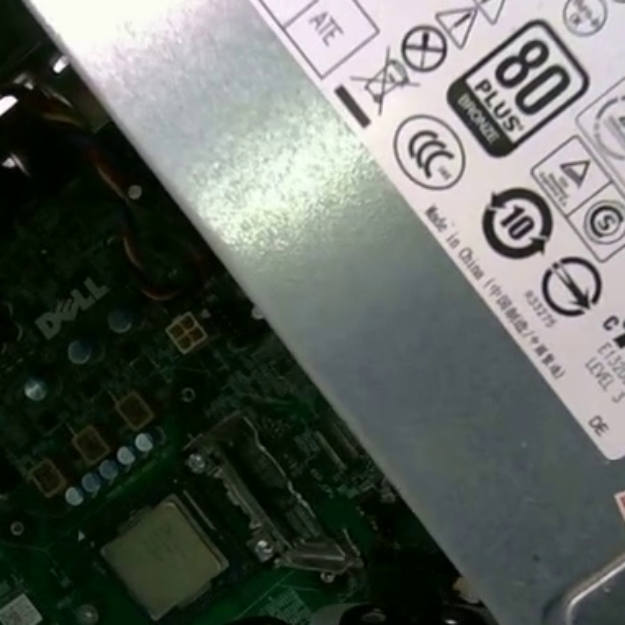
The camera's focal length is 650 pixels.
Between the opened metal latch seen at (260, 504) and the power box seen at (504, 290), which is at greater depth?
A: the opened metal latch
B: the power box
=> A
Is the chip seen at (162, 557) small enough across to fit a 80 mm opening?
A: Yes
B: No
=> A
